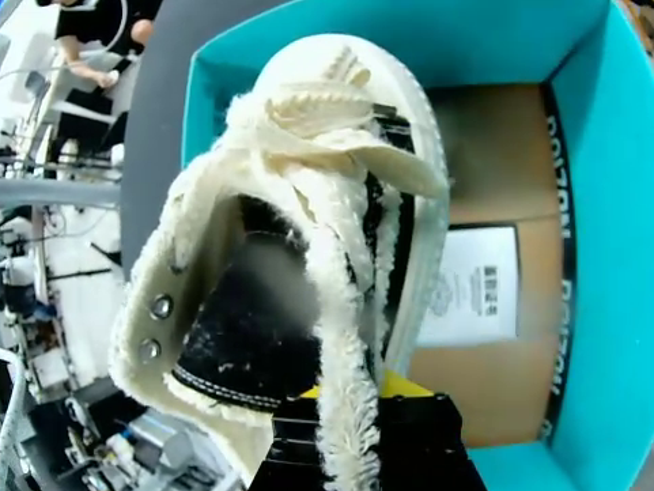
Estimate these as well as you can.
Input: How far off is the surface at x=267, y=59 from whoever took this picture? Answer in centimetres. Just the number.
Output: 17.8
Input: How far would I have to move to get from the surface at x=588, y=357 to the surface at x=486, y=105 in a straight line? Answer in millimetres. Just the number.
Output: 247
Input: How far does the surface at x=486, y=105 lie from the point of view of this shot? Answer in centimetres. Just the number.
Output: 22.1
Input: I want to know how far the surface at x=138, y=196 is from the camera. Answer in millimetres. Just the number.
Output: 413
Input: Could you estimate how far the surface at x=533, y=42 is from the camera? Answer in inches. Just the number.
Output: 5.3
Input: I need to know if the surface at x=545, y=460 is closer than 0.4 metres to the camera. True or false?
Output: True
